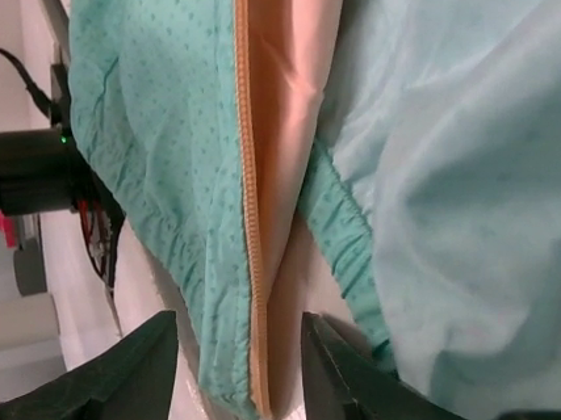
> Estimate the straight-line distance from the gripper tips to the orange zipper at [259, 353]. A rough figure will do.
about 18mm
